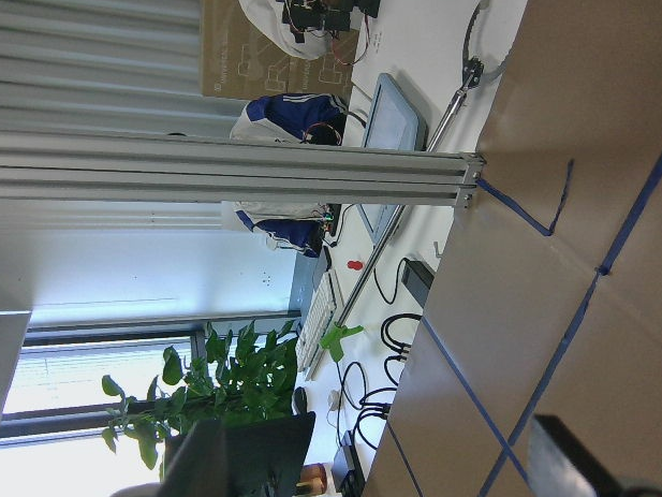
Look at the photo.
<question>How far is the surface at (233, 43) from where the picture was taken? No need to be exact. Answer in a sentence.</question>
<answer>In this image, the depth of the surface at (233, 43) is roughly 2725 millimeters.</answer>
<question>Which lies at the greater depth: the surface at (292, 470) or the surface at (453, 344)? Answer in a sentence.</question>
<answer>Of the pair the surface at (292, 470) and the surface at (453, 344), the one farther out is the surface at (292, 470).</answer>
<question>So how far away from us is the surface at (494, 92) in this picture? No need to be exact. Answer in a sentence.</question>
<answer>In camera coordinates, the surface at (494, 92) has a depth of 716 millimeters.</answer>
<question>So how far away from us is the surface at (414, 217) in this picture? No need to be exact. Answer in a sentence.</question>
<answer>From the viewpoint of this photo, the surface at (414, 217) is 935 millimeters away.</answer>
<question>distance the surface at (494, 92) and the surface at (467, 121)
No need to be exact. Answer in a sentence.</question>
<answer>Between the surface at (494, 92) and the surface at (467, 121), the distance is 70 millimeters.</answer>
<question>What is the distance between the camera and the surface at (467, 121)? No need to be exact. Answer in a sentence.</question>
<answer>The distance between the camera and the surface at (467, 121) comes out to 776 millimeters.</answer>
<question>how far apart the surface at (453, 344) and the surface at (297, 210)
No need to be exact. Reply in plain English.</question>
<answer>Straight-line distance, the surface at (453, 344) to the surface at (297, 210): 1082 millimeters.</answer>
